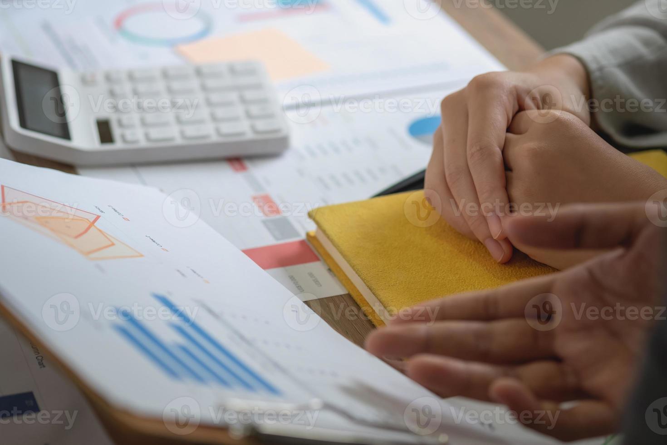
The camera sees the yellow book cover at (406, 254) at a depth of 44 centimeters.
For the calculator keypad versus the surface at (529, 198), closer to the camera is the surface at (529, 198).
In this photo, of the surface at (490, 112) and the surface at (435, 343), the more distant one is the surface at (490, 112).
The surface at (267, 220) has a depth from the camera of 49 centimeters.
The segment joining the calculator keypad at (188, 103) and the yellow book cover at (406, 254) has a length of 18 centimeters.
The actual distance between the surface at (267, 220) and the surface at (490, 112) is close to 13 centimeters.
